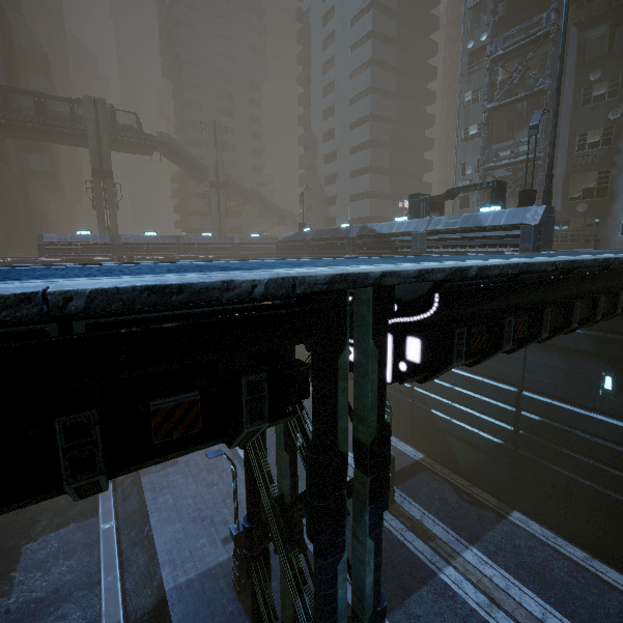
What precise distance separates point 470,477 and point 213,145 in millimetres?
47579

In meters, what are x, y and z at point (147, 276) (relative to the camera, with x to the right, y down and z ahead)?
(-1.24, -0.27, 2.50)

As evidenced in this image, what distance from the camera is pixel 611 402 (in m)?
12.7

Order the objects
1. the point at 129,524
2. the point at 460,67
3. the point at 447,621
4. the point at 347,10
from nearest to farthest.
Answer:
the point at 447,621 < the point at 129,524 < the point at 460,67 < the point at 347,10

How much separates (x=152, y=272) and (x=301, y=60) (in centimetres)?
6070

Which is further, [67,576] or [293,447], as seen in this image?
[67,576]

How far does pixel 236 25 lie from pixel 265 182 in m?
27.3

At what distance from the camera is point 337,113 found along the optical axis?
44496mm

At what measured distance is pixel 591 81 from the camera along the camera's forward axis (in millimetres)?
22615

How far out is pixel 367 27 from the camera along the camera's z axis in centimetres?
3842

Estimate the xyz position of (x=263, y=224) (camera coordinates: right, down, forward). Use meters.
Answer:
(-9.51, -17.40, 65.47)

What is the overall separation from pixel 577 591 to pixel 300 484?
1169 centimetres

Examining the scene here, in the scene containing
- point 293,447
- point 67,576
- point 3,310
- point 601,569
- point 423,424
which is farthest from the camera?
point 423,424

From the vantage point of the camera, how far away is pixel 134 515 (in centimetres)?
1681

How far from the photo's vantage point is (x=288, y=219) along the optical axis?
5780 cm

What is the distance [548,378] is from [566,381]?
63cm

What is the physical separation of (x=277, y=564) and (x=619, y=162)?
30.7 meters

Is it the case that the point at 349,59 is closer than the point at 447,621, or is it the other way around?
the point at 447,621

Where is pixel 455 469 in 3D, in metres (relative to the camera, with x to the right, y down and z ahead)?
(8.01, 8.74, 18.76)

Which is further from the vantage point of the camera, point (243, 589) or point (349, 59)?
point (349, 59)

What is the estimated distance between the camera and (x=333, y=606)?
4799 mm

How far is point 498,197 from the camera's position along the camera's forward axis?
18.2 meters

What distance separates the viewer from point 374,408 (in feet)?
15.3
